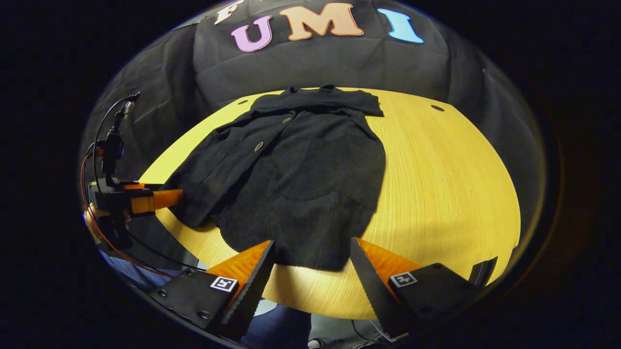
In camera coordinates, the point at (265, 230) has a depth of 16.8 cm.
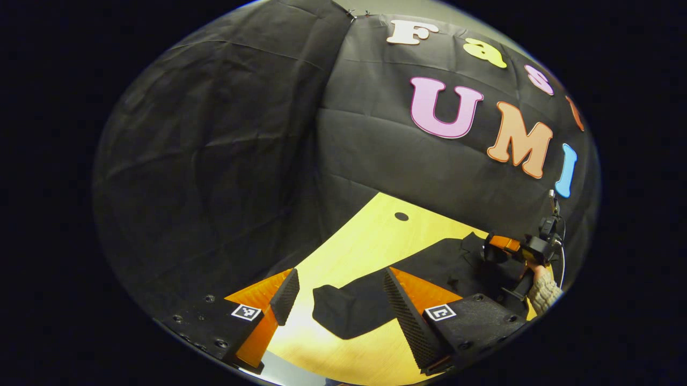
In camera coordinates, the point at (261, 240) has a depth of 63.7 cm.
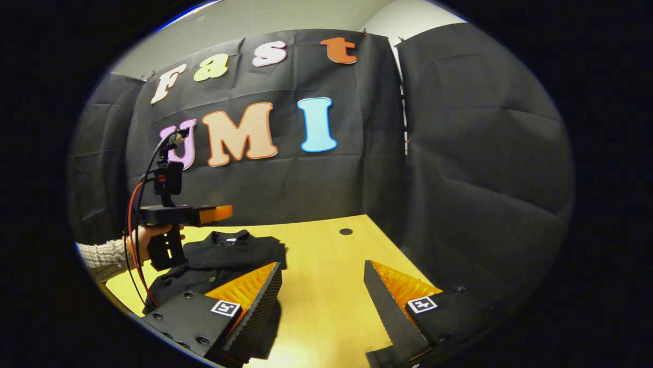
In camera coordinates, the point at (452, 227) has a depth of 67.0 cm.
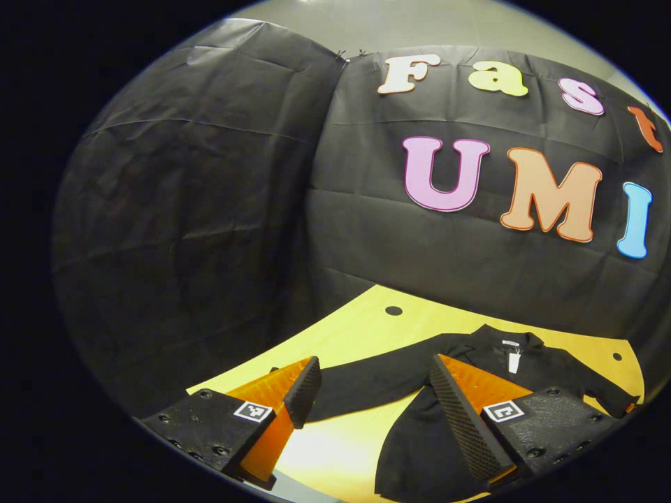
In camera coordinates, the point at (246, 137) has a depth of 63.8 cm.
